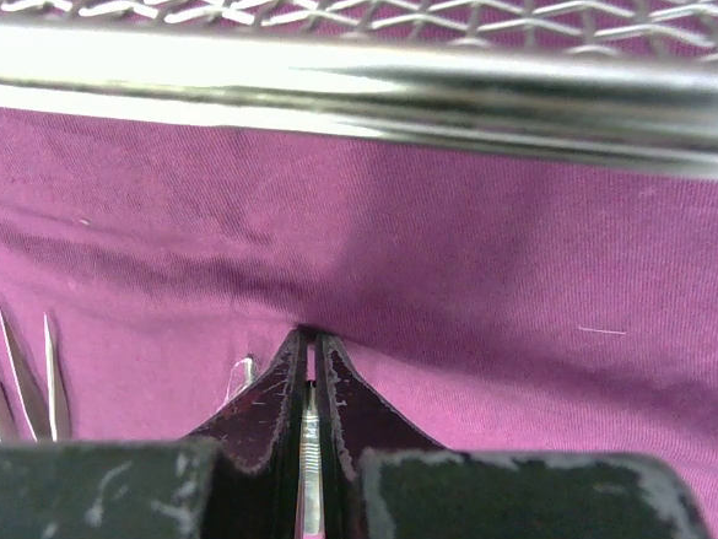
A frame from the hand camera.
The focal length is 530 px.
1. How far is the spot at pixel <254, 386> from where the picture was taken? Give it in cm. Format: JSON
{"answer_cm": 10.0}
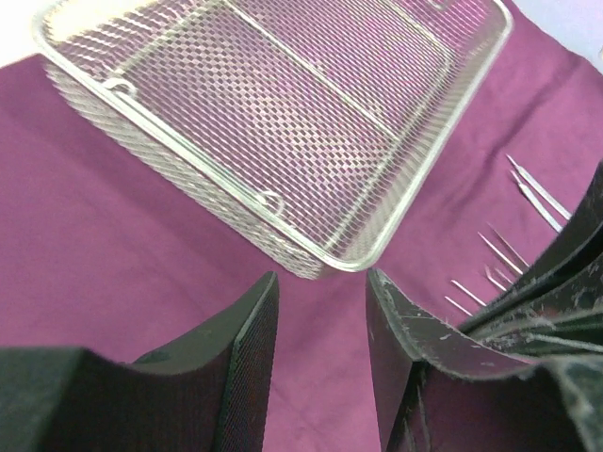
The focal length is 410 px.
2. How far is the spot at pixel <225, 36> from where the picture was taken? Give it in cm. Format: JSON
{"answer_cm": 35.7}
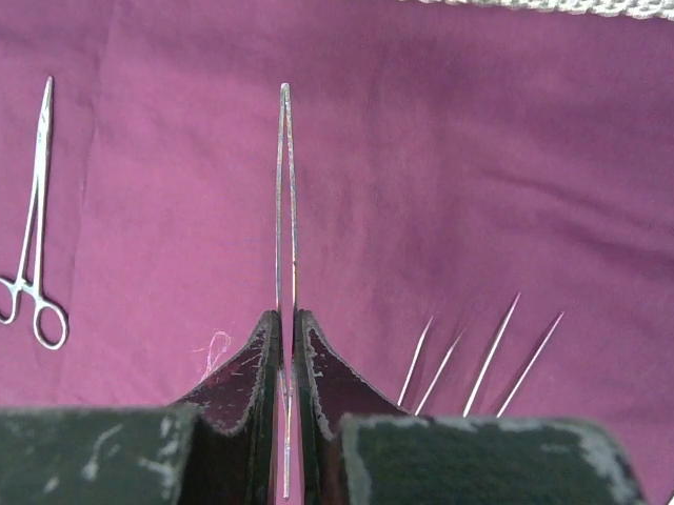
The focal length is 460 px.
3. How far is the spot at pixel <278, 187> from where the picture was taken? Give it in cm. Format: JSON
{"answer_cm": 21.2}
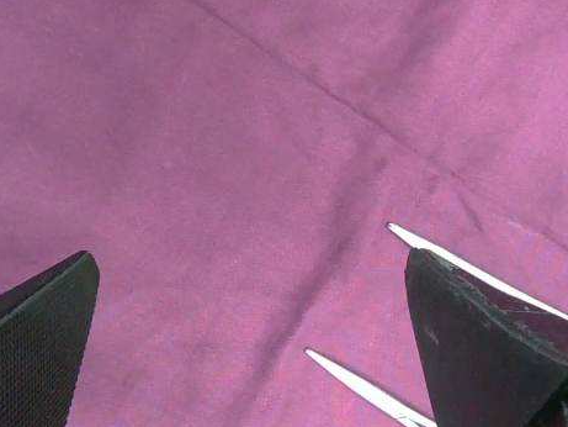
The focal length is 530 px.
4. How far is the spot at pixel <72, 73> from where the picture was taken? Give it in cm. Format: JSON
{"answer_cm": 21.2}
